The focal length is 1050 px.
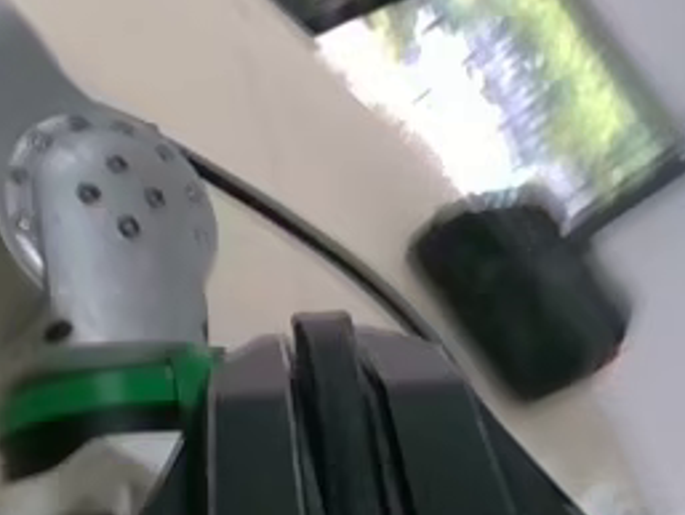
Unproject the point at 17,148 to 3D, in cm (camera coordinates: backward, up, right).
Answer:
(-19.9, 2.1, -6.4)

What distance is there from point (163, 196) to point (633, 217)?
846 millimetres

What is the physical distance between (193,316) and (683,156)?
86.1cm

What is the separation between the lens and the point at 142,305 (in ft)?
0.657

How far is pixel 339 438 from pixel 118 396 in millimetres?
123

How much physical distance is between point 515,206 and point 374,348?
63.6 centimetres

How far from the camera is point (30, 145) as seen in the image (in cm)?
20.1

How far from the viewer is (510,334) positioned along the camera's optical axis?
0.663 metres

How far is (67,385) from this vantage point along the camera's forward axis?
19.1 centimetres

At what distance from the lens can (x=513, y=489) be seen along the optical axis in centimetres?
7.3

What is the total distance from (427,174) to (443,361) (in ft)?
2.694

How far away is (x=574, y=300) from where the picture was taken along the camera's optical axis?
68.4 centimetres

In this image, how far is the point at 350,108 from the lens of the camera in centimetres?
82.3

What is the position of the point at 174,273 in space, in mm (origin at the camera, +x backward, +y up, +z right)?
(-209, -4, -34)

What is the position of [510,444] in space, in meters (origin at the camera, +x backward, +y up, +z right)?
(-0.077, -0.014, 0.012)

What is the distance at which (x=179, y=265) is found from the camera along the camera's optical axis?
0.691 ft

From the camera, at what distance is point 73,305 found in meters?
0.193
